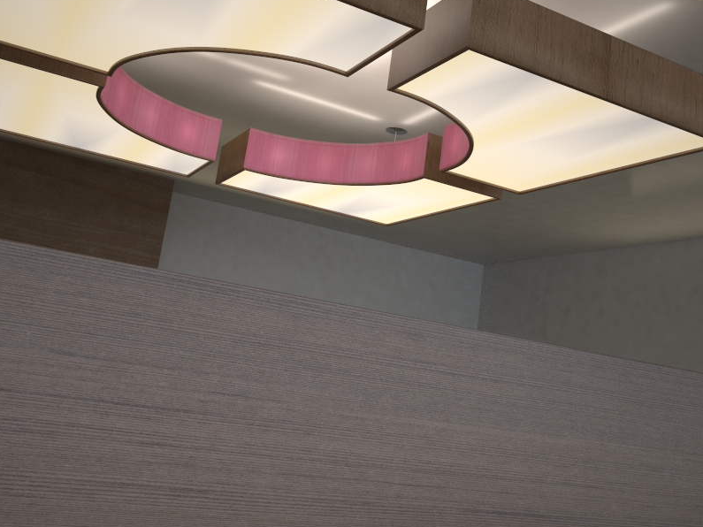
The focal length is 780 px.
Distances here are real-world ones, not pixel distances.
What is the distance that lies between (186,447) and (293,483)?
0.17 m

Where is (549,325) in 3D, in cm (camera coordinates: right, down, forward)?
(202, 63, 805)

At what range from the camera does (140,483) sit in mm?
1085

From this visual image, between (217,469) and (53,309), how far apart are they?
322 millimetres

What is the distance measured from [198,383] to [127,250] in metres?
6.01

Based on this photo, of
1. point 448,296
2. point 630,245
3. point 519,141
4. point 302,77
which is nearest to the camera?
point 519,141

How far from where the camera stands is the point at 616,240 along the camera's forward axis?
710 centimetres

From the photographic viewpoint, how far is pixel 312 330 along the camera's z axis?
1219 mm

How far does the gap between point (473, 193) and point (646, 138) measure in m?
1.17

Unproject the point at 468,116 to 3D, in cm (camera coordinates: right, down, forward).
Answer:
(43, -54, 284)

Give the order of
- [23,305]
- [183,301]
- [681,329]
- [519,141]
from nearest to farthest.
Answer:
[23,305] < [183,301] < [519,141] < [681,329]

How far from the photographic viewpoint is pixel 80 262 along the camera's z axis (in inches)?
42.0

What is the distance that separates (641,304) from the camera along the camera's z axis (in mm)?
7025

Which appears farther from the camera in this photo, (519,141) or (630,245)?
(630,245)

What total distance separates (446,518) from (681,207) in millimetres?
5066

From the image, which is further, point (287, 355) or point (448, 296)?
point (448, 296)

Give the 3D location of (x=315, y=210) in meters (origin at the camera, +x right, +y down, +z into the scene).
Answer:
(-0.35, -0.51, 7.57)

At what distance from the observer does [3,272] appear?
3.35 feet

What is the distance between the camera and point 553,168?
3.32 metres

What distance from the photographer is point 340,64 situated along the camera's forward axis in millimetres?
2529

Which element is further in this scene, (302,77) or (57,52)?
(302,77)

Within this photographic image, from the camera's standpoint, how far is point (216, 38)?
2460mm

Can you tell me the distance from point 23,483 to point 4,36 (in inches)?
84.0
